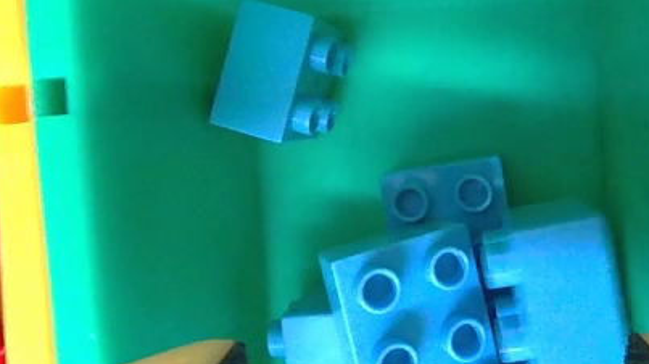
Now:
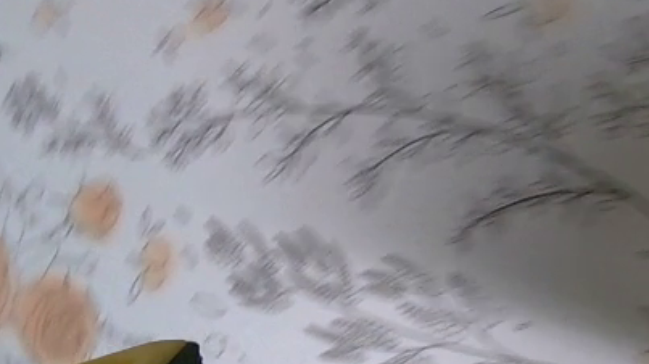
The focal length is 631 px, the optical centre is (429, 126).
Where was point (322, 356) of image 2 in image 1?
out of view
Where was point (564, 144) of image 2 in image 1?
out of view
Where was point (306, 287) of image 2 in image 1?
out of view
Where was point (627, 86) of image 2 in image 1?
out of view
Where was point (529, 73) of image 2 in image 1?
out of view
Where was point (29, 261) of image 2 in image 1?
out of view
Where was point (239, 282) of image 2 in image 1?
out of view
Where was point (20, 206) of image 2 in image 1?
out of view
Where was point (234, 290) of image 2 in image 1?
out of view
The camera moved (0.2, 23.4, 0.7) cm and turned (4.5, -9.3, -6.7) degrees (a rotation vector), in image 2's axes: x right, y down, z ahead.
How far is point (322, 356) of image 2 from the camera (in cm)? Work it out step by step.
In image 1: out of view, so can't triangulate
Estimated depth ≈ 16.7 cm
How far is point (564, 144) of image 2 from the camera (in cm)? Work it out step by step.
In image 1: out of view, so can't triangulate
Estimated depth ≈ 15.4 cm
